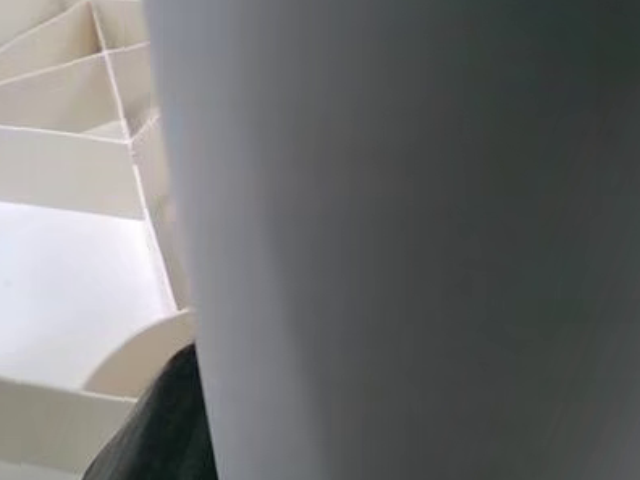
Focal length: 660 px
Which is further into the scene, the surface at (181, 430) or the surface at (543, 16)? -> Of the surface at (181, 430) and the surface at (543, 16), the one sitting further away is the surface at (181, 430).
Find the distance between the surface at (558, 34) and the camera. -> Relative to the camera, the surface at (558, 34) sits at a depth of 0.039 m.
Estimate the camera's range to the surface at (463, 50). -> As far as I can tell, the surface at (463, 50) is 0.040 m from the camera.
